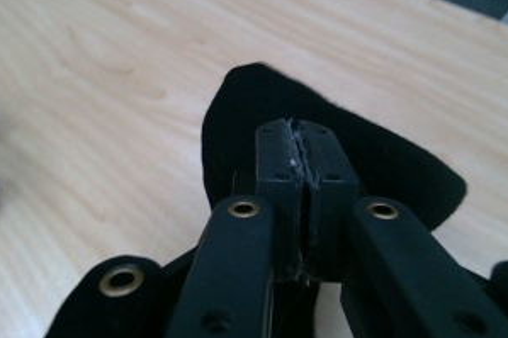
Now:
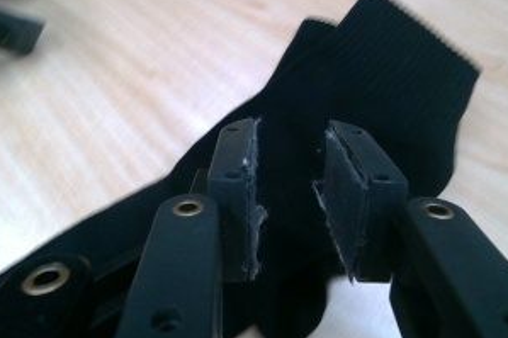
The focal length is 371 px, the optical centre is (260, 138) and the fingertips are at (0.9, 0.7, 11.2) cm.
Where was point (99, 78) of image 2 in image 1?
[54, 227]
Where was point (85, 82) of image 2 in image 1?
[41, 233]
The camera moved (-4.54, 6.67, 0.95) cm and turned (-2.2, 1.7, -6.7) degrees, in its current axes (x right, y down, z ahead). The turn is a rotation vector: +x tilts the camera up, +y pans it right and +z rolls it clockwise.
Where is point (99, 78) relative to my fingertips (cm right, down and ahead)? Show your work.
Same point in image 1: (54, 227)
Lens distortion: small
With the camera's turn undone = (54, 227) rotated by (2.2, -1.7, 6.7) degrees = (33, 188)
Parallax in y = 188 − 78 = 110 px
Pixels from centre = 188 − 138 = 50 px
Depth = (focal length × move down − pixels from centre × move ahead) / parallax = (371 × 6.67 − 50 × 0.95) / 110 = (2474.57 − 47.5) / 110 = 2427.07 / 110 = 22.1 cm
Right of the camera = (x − centre x) × depth / focal length = (99 − 260) × 22.1 / 371 = -9.6 cm
Down from the camera = (y − centre y) × depth / focal length = (78 − 138) × 22.1 / 371 = -3.6 cm
Offset = (right, down, depth) − fingertips = (-9.6, -3.6, 22.1) − (0.9, 0.7, 11.2) = (-10.5, -4.3, 10.9) cm
Between the fingers? no
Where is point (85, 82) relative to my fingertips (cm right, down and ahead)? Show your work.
Same point in image 1: (41, 233)
Lens distortion: small
With the camera's turn undone = (41, 233) rotated by (2.2, -1.7, 6.7) degrees = (19, 193)
Parallax in y = 193 − 82 = 111 px
Pixels from centre = 193 − 138 = 55 px
Depth = (focal length × move down − pixels from centre × move ahead) / parallax = (371 × 6.67 − 55 × 0.95) / 111 = (2474.57 − 52.25) / 111 = 2422.32 / 111 = 21.8 cm
Right of the camera ≈ -10.4 cm
Down from the camera ≈ -3.4 cm
Offset = (right, down, depth) − fingertips = (-10.4, -3.4, 21.8) − (0.9, 0.7, 11.2) = (-11.3, -4.1, 10.6) cm
Between the fingers? no
